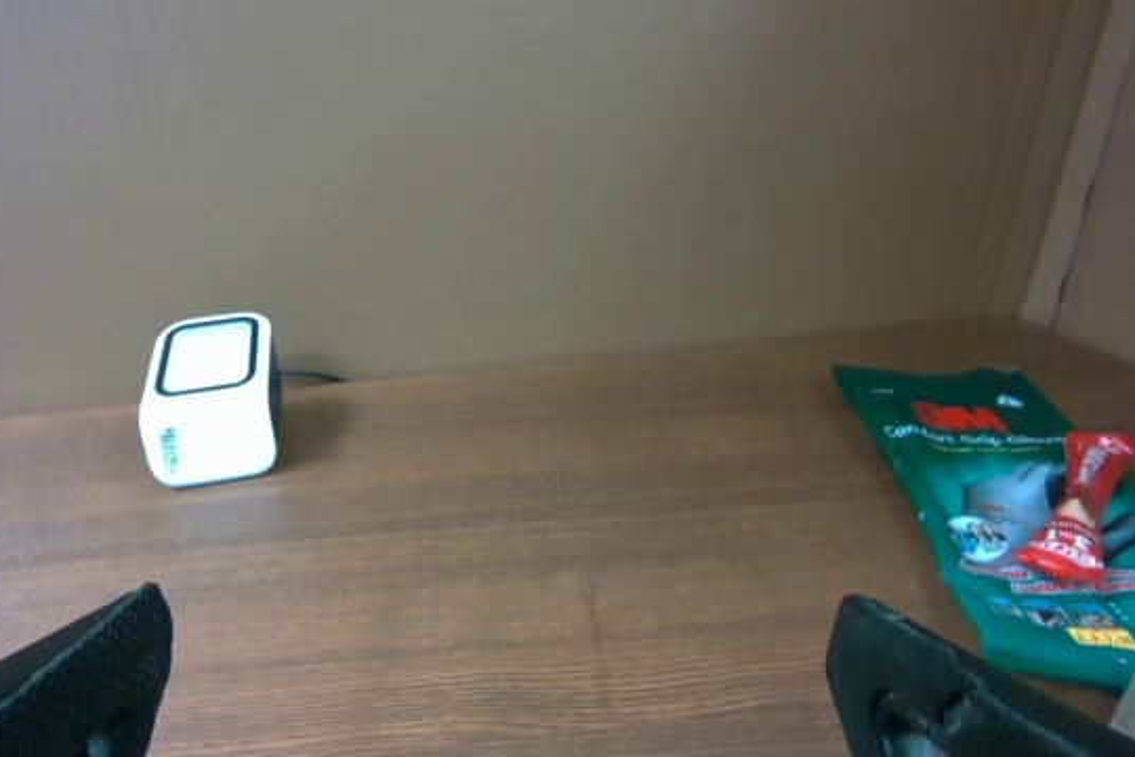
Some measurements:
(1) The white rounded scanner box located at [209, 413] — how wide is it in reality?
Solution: 0.096 m
